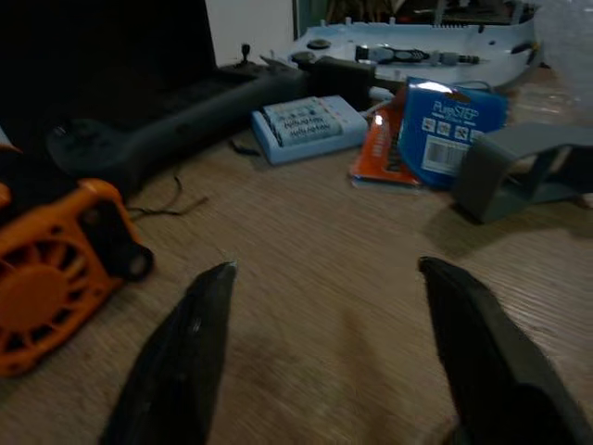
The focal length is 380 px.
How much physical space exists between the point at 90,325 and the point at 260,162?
189 millimetres

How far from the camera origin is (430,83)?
0.968 feet

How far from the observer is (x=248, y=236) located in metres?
0.251

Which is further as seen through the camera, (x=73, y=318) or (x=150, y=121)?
(x=150, y=121)

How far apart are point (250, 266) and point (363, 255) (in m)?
0.069

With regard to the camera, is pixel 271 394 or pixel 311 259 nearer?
pixel 271 394

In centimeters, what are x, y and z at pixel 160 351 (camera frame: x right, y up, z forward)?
(-2.6, -2.5, 7.0)

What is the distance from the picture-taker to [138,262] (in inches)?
8.35

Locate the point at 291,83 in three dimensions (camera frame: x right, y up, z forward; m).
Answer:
(-0.006, 0.137, 0.383)

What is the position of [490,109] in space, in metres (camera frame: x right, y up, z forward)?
(0.147, 0.082, 0.283)

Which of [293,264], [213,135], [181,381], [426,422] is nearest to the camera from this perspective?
[181,381]

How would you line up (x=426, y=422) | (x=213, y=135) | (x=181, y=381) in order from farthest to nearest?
(x=213, y=135)
(x=426, y=422)
(x=181, y=381)

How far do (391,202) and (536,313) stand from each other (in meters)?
0.115

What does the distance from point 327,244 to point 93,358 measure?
142mm

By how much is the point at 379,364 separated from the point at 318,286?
0.182ft

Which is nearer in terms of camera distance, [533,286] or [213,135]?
[533,286]

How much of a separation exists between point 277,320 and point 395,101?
0.812 ft

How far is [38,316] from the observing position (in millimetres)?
174

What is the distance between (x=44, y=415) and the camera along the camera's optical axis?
0.540 feet

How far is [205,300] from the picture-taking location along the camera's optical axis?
84mm

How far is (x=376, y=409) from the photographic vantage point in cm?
15.5

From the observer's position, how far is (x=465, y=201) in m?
0.251

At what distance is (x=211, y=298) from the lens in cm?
8.6
